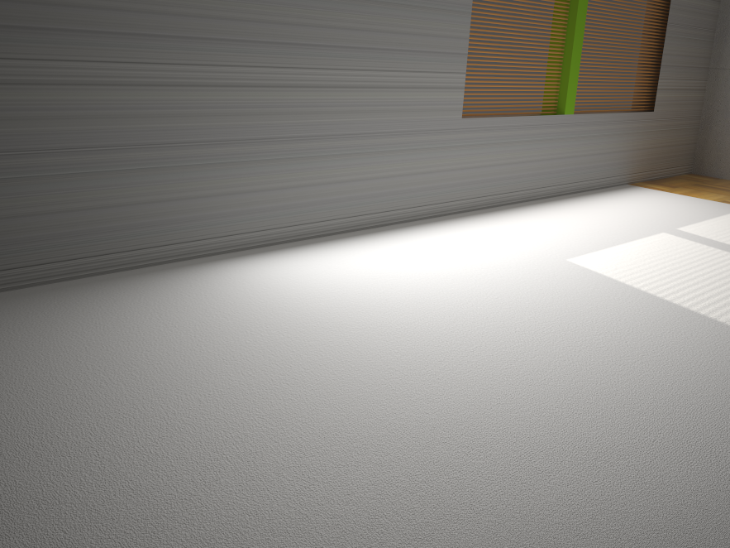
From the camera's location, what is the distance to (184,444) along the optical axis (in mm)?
2069

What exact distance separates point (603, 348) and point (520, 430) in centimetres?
83

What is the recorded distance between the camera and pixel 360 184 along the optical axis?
14.3 feet

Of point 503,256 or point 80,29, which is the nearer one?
point 80,29

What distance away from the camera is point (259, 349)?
8.87ft

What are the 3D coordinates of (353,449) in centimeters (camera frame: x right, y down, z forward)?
(-3, 49, 210)

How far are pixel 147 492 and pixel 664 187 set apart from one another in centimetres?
599

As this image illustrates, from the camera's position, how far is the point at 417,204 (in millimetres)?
4775

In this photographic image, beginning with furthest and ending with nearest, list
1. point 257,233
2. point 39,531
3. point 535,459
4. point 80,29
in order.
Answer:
point 257,233, point 80,29, point 535,459, point 39,531

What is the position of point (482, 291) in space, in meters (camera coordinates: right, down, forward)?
(0.56, 0.08, 3.49)

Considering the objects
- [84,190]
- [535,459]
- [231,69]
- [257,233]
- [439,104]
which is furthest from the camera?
[439,104]

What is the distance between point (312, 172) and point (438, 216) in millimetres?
1184

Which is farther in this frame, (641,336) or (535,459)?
(641,336)

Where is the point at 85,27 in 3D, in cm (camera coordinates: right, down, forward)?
(-118, -104, 303)

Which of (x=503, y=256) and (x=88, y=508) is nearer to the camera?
(x=88, y=508)

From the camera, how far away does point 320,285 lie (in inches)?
136

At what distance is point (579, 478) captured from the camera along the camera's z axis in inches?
79.9

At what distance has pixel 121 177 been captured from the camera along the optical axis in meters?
3.32

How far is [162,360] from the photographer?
8.43 feet

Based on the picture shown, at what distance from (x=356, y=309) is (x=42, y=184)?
4.71 ft

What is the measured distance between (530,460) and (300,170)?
237 cm

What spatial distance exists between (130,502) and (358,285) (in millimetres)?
1816

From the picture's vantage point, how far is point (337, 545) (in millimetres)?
1710
